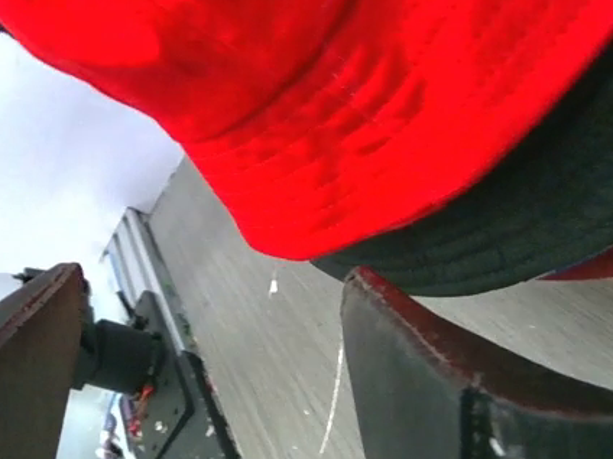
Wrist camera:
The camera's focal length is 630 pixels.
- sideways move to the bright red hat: right 3.0 cm
